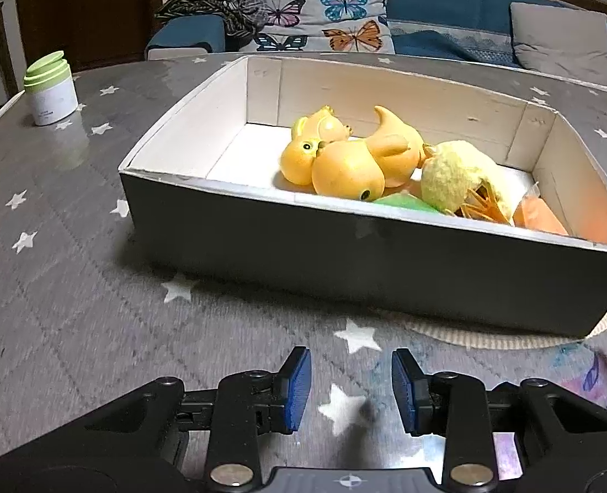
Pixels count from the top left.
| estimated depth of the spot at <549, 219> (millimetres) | 210 |
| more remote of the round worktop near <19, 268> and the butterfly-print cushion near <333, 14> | butterfly-print cushion |
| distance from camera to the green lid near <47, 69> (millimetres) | 376 |
